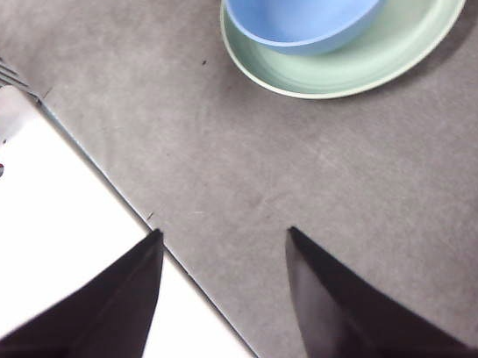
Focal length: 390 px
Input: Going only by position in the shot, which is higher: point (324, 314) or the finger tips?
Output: the finger tips
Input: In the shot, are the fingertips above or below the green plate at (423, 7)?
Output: below
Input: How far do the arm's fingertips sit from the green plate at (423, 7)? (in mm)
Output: 272 millimeters
